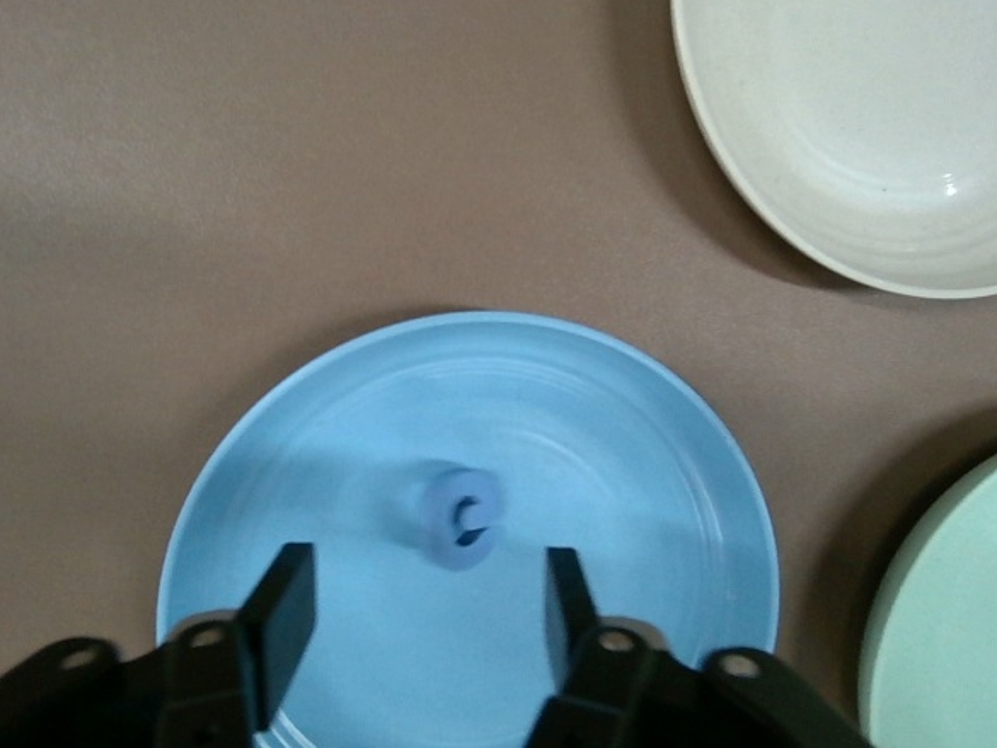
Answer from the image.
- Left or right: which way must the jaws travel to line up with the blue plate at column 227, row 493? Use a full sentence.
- Horizontally, the blue plate at column 227, row 493 is offset from the gripper to the left.
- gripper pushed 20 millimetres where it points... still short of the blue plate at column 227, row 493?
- Yes.
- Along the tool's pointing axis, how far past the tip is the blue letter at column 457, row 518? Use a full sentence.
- Depth-wise, along the approach, the blue letter at column 457, row 518 lies in front of the fingers by 2.3 inches.
